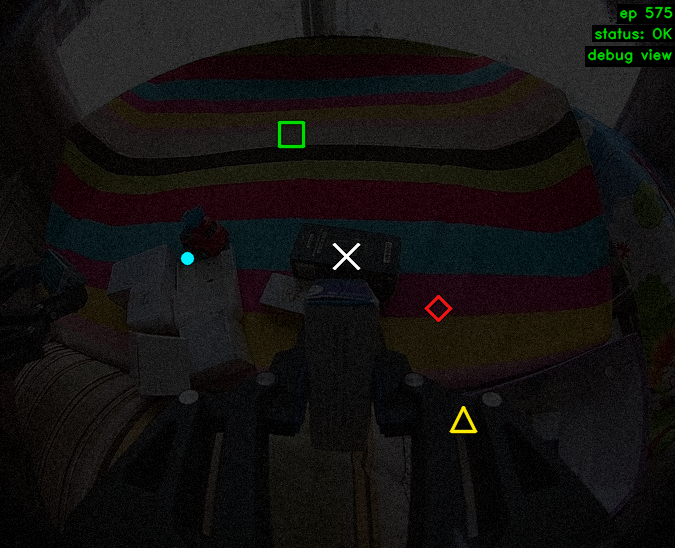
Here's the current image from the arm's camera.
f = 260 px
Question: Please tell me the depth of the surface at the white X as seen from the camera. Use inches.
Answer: approx. 7.7 inches

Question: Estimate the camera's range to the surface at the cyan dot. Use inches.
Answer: approx. 9.8 inches

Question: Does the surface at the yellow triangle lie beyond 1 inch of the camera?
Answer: yep

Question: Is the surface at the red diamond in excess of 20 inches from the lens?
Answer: nope

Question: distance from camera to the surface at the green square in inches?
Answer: approx. 15.0 inches

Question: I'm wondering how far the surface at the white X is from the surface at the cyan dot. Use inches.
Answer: approx. 7.1 inches

